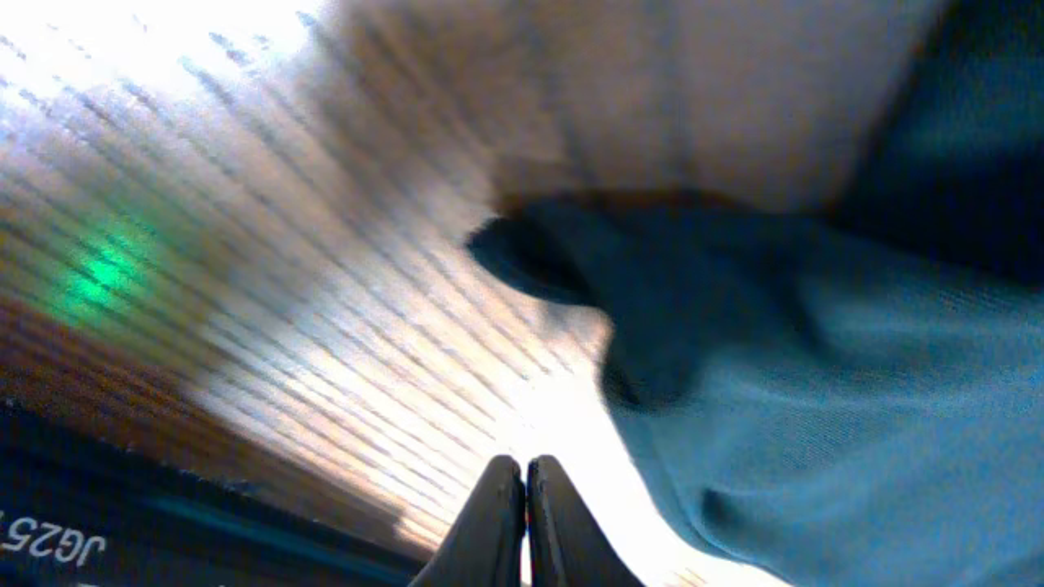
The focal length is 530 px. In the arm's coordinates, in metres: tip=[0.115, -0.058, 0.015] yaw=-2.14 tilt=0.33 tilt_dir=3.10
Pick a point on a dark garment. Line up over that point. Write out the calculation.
Dark garment: at (824, 366)
Going straight down, the gripper lands at: (500, 358)
Error right in the picture ~ 0.069 m
Error up in the picture ~ 0.002 m
Picture right, in the arm's axes = (cos(yaw), sin(yaw)) = (cos(-2.14), sin(-2.14)) = (-0.539, -0.842)
Picture up, in the arm's axes = (-sin(yaw), cos(yaw)) = (0.842, -0.539)
Move = error right * picture right + error up * picture up = 0.069 * (-0.539, -0.842) + 0.002 * (0.842, -0.539) = (-0.036, -0.059) m
New position = tip + move = (0.115, -0.058) + (-0.036, -0.059) = (0.079, -0.117) m
Length of the move = sqrt((-0.036)**2 + (-0.059)**2) = 0.069 m
Already lined up (within 0.02 m)? 0.069 >= 0.02, so no
